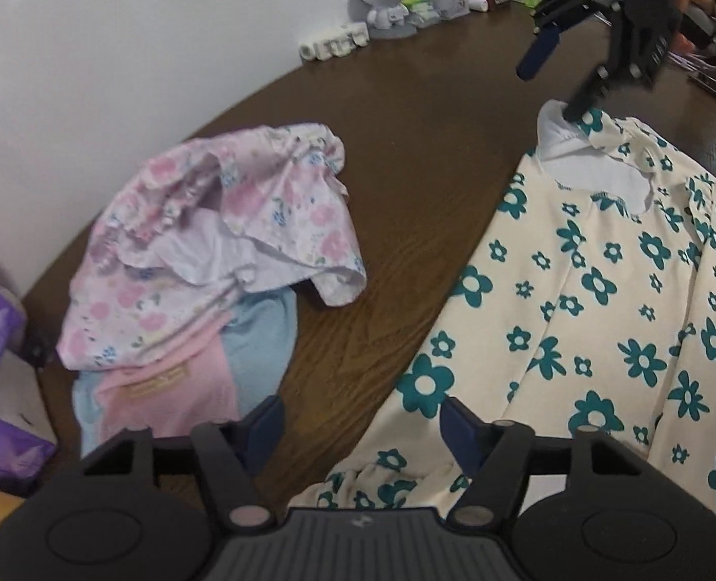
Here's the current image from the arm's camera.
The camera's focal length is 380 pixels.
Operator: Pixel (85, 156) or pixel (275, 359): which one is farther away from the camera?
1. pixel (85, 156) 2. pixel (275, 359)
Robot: 1
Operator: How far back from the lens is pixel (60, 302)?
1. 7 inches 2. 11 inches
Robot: 2
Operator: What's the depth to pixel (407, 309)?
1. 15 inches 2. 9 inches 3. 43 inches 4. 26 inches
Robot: 2
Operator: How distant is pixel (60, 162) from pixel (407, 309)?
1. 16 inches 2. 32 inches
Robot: 1
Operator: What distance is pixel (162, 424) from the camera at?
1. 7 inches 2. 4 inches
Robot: 1
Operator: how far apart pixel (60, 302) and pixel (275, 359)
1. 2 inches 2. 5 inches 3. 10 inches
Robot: 3
